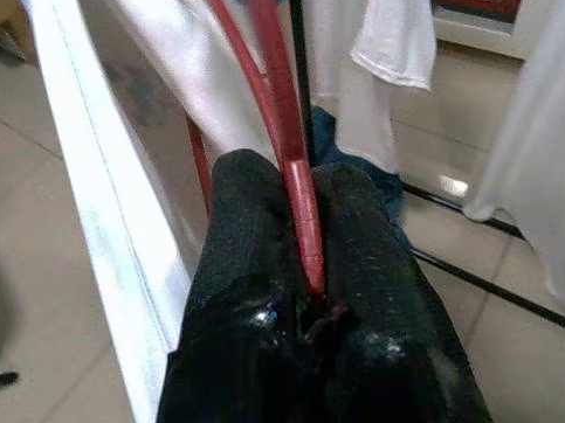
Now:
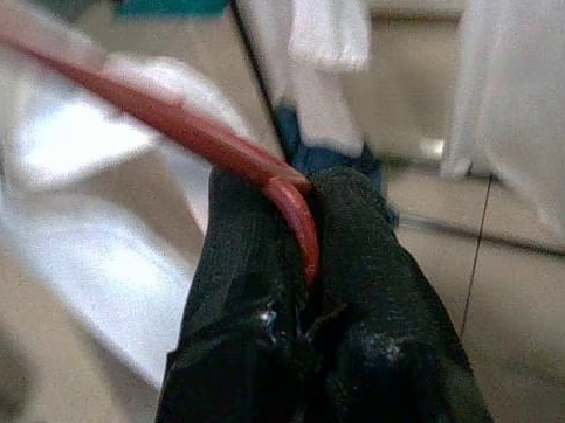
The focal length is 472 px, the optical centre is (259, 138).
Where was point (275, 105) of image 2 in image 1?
[313, 107]
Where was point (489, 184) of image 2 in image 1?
[508, 236]
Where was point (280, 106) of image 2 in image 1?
[318, 109]
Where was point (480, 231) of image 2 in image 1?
[489, 282]
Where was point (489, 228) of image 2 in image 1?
[499, 281]
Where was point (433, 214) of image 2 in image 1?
[446, 253]
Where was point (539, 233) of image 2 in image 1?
[552, 297]
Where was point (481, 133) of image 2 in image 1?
[515, 184]
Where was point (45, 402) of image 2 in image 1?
[23, 346]
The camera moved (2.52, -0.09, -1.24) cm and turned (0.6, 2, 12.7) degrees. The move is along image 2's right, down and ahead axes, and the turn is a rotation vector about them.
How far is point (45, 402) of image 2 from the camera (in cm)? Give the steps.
In image 1: (23, 346)
Lens distortion: small
Corrected for the turn = (23, 346) rotated by (-0.6, -2, -12.7) degrees = (54, 405)
Disparity in x = 54 - 45 = 9 px, too small to triangulate
Depth by eye ≈ 91.0 cm
